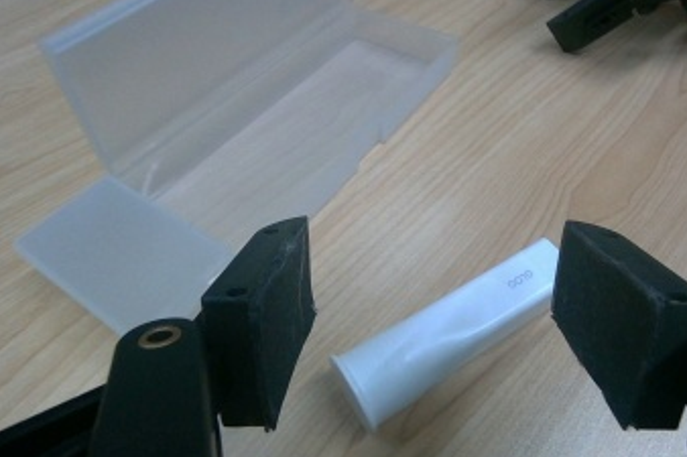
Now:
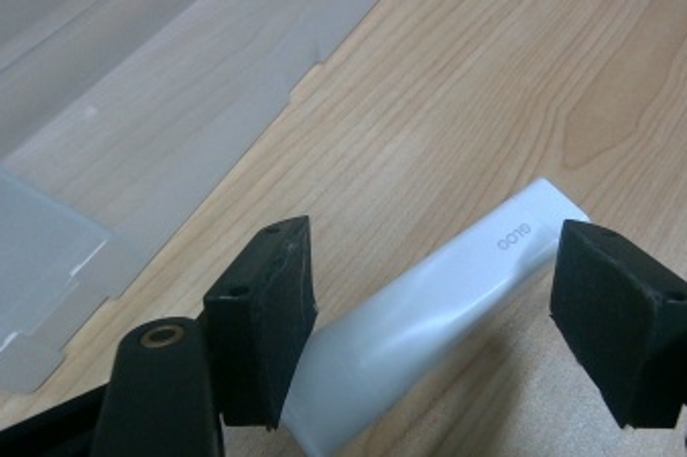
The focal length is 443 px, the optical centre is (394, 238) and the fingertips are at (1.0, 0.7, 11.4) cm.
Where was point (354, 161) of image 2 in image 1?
[404, 218]
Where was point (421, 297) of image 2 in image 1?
[443, 318]
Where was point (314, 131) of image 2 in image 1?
[374, 193]
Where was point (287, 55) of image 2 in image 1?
[358, 136]
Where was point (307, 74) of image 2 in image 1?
[372, 150]
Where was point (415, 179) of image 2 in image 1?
[450, 234]
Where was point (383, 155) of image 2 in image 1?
[426, 215]
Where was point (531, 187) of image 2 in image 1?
[536, 244]
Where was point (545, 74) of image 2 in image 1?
[557, 158]
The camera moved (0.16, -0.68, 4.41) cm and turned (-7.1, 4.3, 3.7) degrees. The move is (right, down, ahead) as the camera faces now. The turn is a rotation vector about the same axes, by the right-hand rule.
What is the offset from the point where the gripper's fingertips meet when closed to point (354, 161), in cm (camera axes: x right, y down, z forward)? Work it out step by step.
Same point in image 1: (404, 218)
Lens distortion: small
Without the rotation = (404, 218) rotated by (7.1, -4.3, -3.7) degrees = (367, 163)
Shift in x = 367 - 354 = 13 px
Pixels from centre = 367 - 394 = -27 px
Depth = (focal length · move right - pixels from centre · move ahead) / shift = (443 · 0.16 - (-27) · 4.41) / 13 = (70.88 - (-119.07)) / 13 = 189.95 / 13 = 14.6 cm
Right of the camera = (x - centre x) · depth / focal length = (354 - 394) · 14.6 / 443 = -1.3 cm
Down from the camera = (y - centre y) · depth / focal length = (161 - 238) · 14.6 / 443 = -2.5 cm
From the fingertips = (right, down, depth) - fingertips = (-1.3, -2.5, 14.6) - (1.0, 0.7, 11.4) = (-2.3, -3.2, 3.2) cm
Between the fingers? no
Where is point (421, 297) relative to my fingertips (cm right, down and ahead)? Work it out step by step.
Same point in image 1: (443, 318)
Lens distortion: small
Without the rotation = (443, 318) rotated by (7.1, -4.3, -3.7) degrees = (412, 260)
Shift in y = 260 - 297 = -37 px
Pixels from centre = 260 - 238 = 22 px
Depth = (focal length · move down - pixels from centre · move ahead) / shift = (443 · (-0.68) - 22 · 4.41) / (-37) = (-301.24 - 97.02) / (-37) = -398.26 / (-37) = 10.8 cm
Right of the camera = (x - centre x) · depth / focal length = (421 - 394) · 10.8 / 443 = 0.7 cm
Down from the camera = (y - centre y) · depth / focal length = (297 - 238) · 10.8 / 443 = 1.4 cm
From the fingertips = (right, down, depth) - fingertips = (0.7, 1.4, 10.8) - (1.0, 0.7, 11.4) = (-0.3, 0.7, -0.6) cm
Between the fingers? yes
